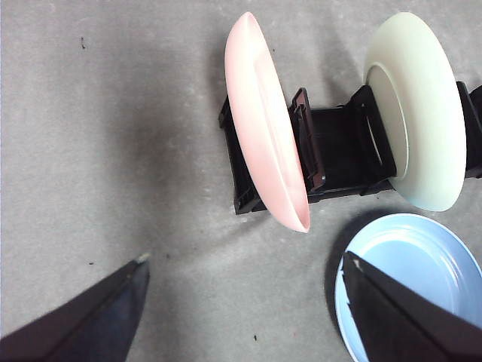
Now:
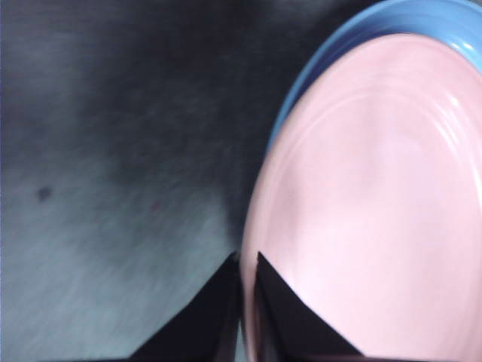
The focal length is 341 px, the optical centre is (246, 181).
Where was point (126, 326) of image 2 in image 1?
out of view
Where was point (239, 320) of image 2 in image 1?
on the gripper
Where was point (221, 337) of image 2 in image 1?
on the gripper
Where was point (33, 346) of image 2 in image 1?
out of view
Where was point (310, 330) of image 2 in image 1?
on the gripper
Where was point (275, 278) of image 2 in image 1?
on the gripper
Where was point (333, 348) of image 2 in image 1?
on the gripper
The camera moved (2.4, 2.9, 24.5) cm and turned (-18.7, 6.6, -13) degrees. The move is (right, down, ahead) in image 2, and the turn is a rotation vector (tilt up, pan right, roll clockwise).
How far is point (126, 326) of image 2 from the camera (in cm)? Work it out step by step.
In image 1: out of view, so can't triangulate
Depth by eye ≈ 15.3 cm
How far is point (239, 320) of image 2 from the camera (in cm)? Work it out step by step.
In image 1: it moves with the camera, so can't triangulate
Depth by eye ≈ 10.3 cm
